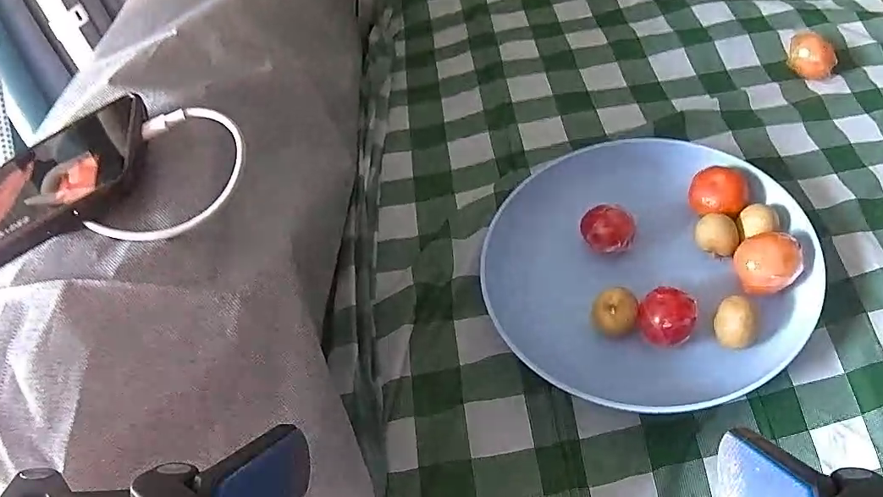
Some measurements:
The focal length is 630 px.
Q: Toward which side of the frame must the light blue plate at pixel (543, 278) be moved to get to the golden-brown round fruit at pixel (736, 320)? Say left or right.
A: right
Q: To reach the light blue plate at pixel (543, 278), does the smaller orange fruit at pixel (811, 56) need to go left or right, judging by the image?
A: left
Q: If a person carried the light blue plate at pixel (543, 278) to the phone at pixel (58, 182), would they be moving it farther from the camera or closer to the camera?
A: closer
